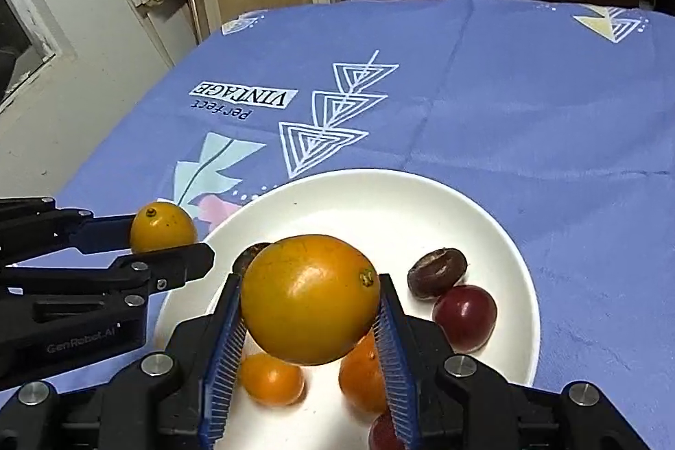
Dragging both straight at the camera, does the orange @ (309, 295) reach it after the dark brown fruit @ (443, 267)?
Answer:
no
Of the dark brown fruit @ (443, 267) or the orange @ (309, 295), which one would someone be wrong to call the one on the right in this photo?
Answer:
the orange
To place a cup beside the red fruit @ (466, 311) on the side away from the orange @ (309, 295), should it go left or right of the red fruit @ (466, 311) in the image?
Answer:
right
Would a gripper starting at the left edge of the image have less or more risk of hitting the red fruit @ (466, 311) than one at the right edge?
Answer:
less
